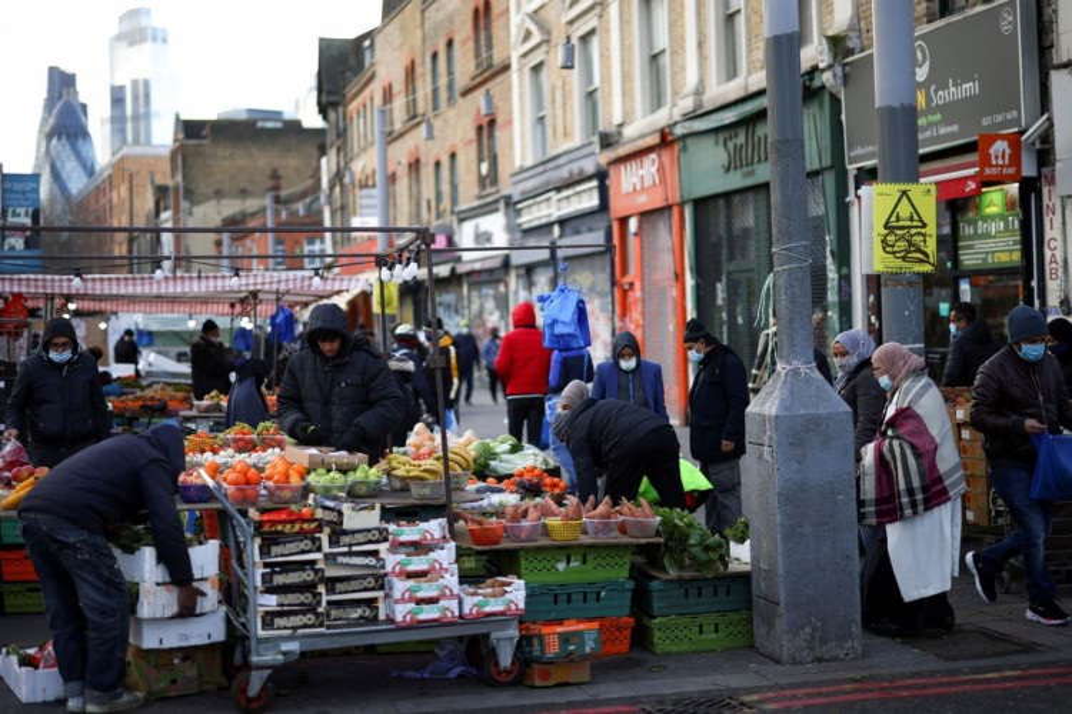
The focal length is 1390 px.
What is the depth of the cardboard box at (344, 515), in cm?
804.7
